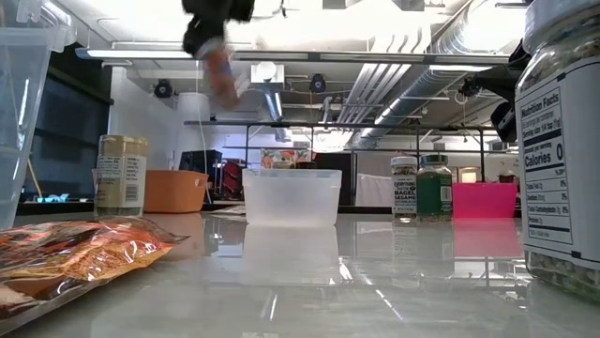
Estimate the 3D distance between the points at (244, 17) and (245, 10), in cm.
1.0
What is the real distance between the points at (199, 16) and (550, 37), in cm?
49.0
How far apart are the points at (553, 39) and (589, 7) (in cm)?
8.6
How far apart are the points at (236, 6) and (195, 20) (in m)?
0.072
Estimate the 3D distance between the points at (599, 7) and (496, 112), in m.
0.173
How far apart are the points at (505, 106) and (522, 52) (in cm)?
7.6
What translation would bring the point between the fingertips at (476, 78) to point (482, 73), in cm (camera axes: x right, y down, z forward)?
0.5, -0.5, -0.3
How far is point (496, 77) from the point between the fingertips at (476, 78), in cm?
2.1
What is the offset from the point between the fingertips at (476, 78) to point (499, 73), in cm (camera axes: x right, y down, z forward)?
2.2, -0.3, -1.1
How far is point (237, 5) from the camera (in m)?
0.492
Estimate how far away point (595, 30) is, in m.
0.305
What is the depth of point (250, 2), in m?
0.489
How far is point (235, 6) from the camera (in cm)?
49.3
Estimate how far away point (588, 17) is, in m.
0.319
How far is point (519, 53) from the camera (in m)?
0.431
